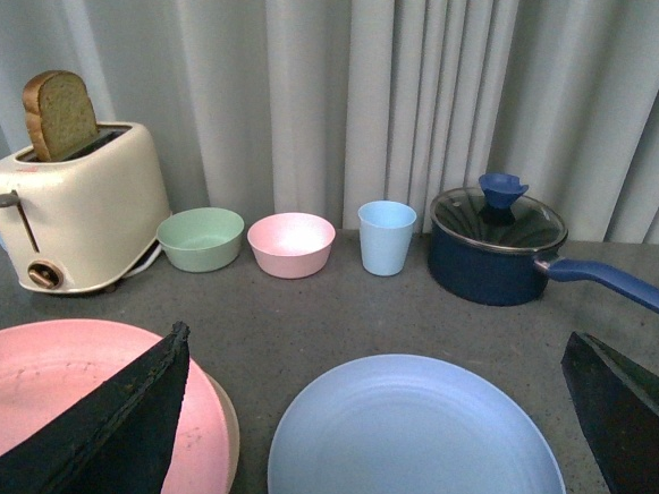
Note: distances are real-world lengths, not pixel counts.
Straight-line distance, the point at (272, 397) to the point at (13, 400)? -> ~8.3 in
Please report the distance between the lens and the point at (24, 390). -> ~14.5 in
Which has the lower depth value, the point at (56, 337) or the point at (388, 265)? -> the point at (56, 337)
Is the point at (347, 90) nearer to the camera than the point at (272, 397), or the other way round? -> the point at (272, 397)
Give me the range from the camera to the point at (550, 480). -> ~13.2 in
